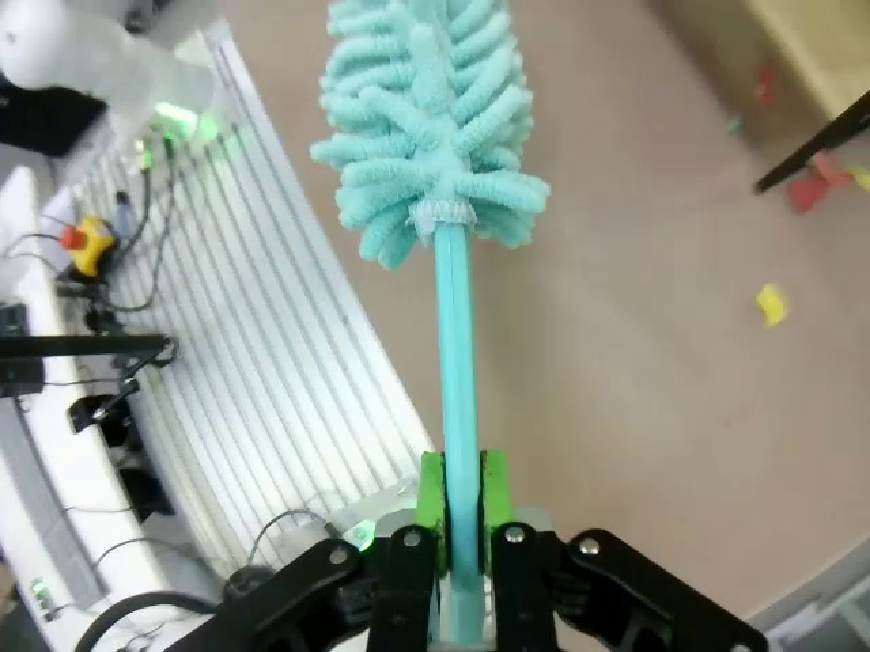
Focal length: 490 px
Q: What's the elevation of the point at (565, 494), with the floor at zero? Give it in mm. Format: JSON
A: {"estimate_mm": 0}
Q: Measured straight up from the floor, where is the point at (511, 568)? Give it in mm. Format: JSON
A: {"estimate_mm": 355}
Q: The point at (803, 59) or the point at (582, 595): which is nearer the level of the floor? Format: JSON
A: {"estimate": "point at (803, 59)"}
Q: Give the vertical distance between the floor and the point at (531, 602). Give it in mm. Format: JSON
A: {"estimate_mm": 365}
